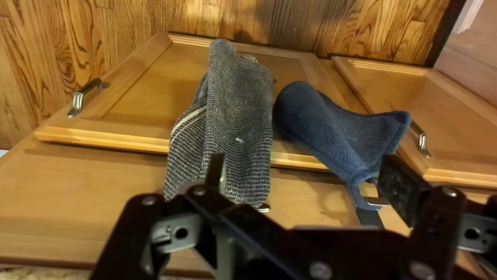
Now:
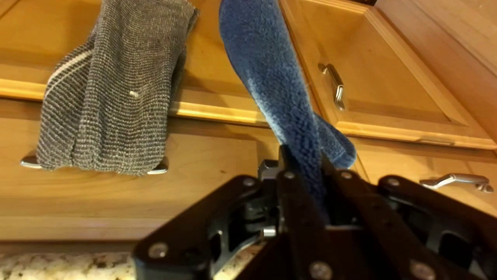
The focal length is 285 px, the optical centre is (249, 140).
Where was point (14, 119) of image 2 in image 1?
[140, 166]
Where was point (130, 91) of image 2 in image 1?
[236, 138]
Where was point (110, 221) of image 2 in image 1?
hidden
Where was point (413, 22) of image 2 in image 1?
[482, 78]
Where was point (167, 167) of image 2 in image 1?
[269, 207]
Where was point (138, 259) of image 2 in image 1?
on the gripper
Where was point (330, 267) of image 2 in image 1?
on the gripper
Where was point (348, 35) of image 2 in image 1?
[413, 93]
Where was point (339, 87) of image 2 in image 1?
[421, 136]
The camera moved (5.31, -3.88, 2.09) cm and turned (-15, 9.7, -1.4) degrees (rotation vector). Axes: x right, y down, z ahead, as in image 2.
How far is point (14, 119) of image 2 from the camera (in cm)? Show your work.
In image 1: (140, 166)
Lens distortion: small
With the camera's turn undone = (140, 166) rotated by (15, -9.7, 1.4) degrees = (79, 86)
Disparity in x = 79 - 14 = 65 px
Pixels from centre = 79 - 249 = -170 px
Depth = (focal length * move right - pixels from centre * move ahead) / disparity = (285 * 5.31 - (-170) * 2.09) / 65 = (1513.35 - (-355.3)) / 65 = 1868.65 / 65 = 28.7 cm
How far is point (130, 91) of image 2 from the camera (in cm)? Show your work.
In image 1: (236, 138)
Lens distortion: small
With the camera's turn undone = (236, 138) rotated by (15, -9.7, 1.4) degrees = (186, 59)
Disparity in x = 186 - 130 = 56 px
Pixels from centre = 186 - 249 = -63 px
Depth = (focal length * move right - pixels from centre * move ahead) / disparity = (285 * 5.31 - (-63) * 2.09) / 56 = (1513.35 - (-131.67)) / 56 = 1645.02 / 56 = 29.4 cm
